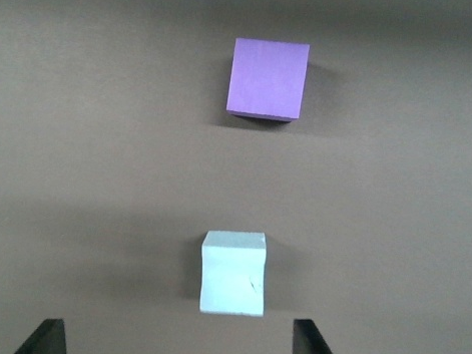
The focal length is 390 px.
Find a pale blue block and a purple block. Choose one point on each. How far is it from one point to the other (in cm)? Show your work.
Pale blue block: pixel (232, 255), depth: about 34.4 cm
Purple block: pixel (269, 68), depth: about 31.3 cm
Offset across the image: about 15.8 cm
Depth offset = 34.4 - 31.3 = 3.1 cm
Straight-line distance = sqrt(offset across the image^2 + depth offset^2) = sqrt(15.8^2 + 3.1^2) = 16.1 cm
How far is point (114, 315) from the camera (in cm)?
43.0
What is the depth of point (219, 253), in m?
0.345
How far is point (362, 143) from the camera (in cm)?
36.8
